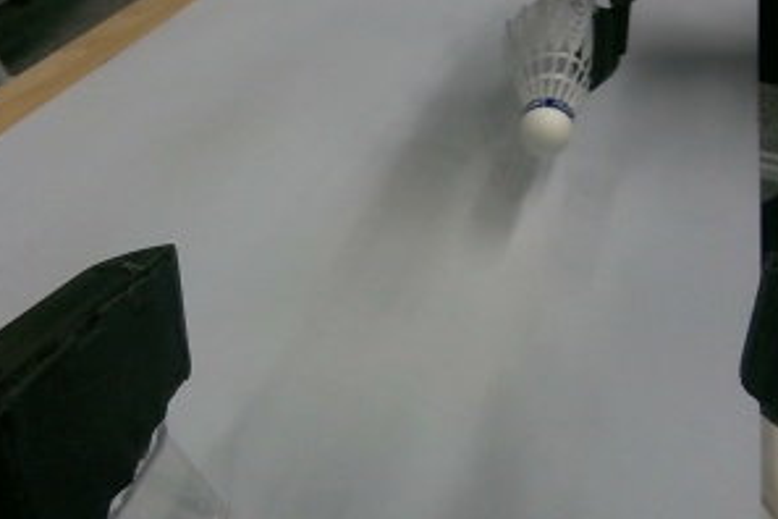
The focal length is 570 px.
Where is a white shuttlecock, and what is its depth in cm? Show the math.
Position in the image: (548, 32)
Edges: (514, 74), (588, 74)
Span in the image = 588 − 514 = 74 px
Physical span ≈ 3.8 cm
Distance from the camera = focal length × physical span / span in the image = 570 × 3.8 / 74 = 29.3 cm
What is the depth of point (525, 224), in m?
0.33
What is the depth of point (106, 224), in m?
0.34
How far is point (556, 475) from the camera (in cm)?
23.0
